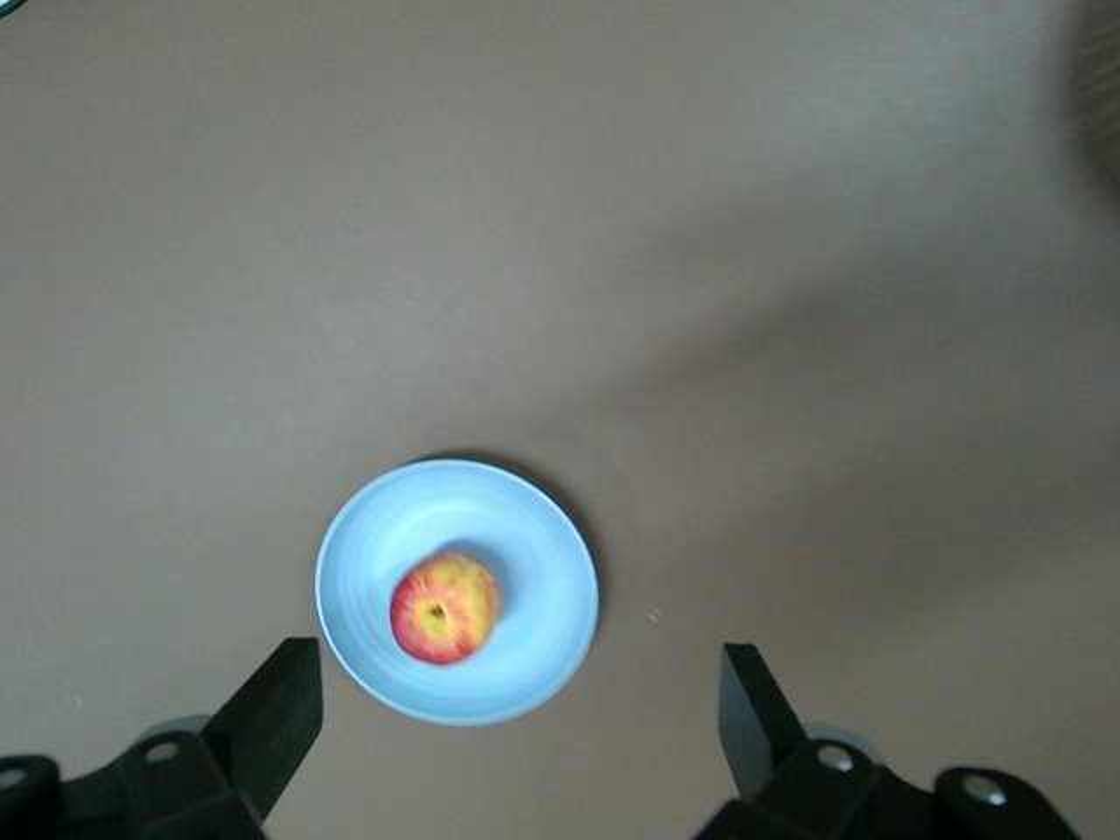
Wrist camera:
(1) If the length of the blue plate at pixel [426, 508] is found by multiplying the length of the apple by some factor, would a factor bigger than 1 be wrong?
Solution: no
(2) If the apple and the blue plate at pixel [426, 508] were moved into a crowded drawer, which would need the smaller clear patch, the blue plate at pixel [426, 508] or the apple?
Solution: the apple
